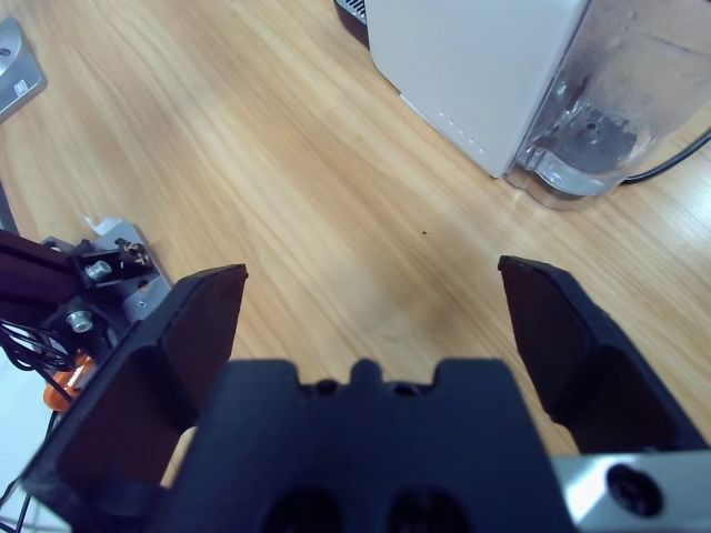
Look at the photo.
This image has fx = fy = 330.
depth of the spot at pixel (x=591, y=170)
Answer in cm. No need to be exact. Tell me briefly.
The depth of the spot at pixel (x=591, y=170) is 22 centimetres.
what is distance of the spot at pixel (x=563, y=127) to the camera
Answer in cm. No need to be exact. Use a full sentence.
The spot at pixel (x=563, y=127) is at a depth of 20 centimetres.
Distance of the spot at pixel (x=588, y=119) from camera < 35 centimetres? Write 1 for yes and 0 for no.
1
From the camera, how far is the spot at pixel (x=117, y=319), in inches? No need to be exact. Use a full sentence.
The camera is separated from the spot at pixel (x=117, y=319) by 10 inches.
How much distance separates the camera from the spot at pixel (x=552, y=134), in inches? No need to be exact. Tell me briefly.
The spot at pixel (x=552, y=134) sits 8 inches from the camera.
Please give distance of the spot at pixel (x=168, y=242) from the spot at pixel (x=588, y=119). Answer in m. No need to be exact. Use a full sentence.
The actual distance between the spot at pixel (x=168, y=242) and the spot at pixel (x=588, y=119) is close to 0.33 metres.
